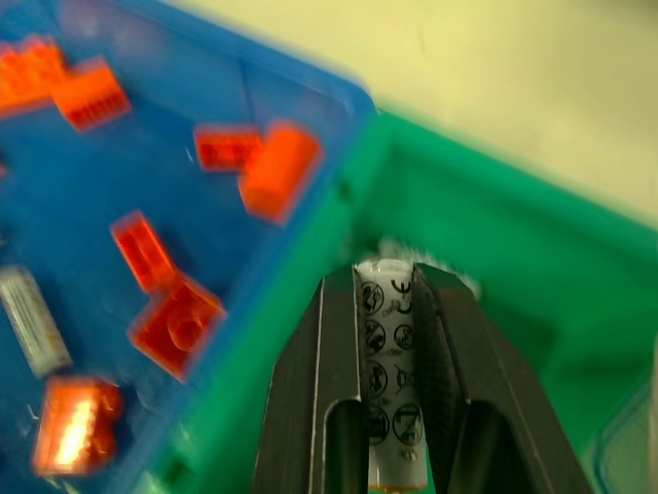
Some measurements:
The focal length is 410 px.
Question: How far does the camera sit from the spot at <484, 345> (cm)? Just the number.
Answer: 6.4

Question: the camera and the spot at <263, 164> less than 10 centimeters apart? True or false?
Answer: False.

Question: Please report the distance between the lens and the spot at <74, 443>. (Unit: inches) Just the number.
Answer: 6.2

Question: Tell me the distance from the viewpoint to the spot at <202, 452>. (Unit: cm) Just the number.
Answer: 10.8

